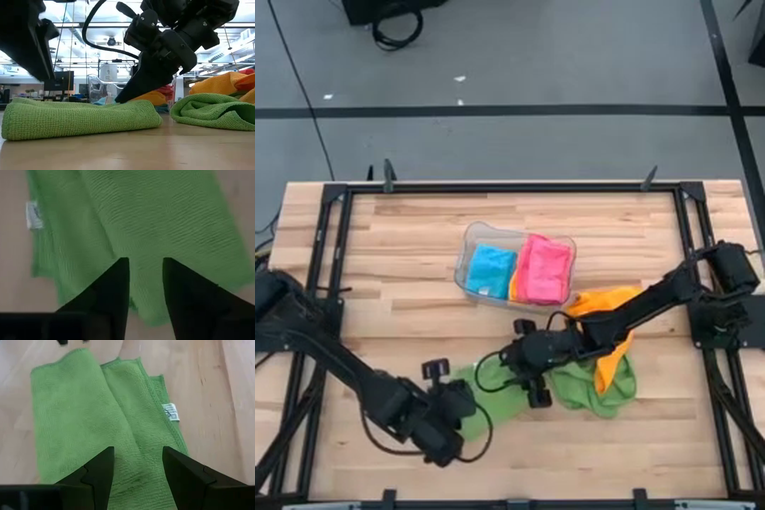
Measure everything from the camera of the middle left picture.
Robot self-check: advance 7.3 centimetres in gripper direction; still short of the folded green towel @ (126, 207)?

No.

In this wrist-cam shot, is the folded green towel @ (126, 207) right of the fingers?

No.

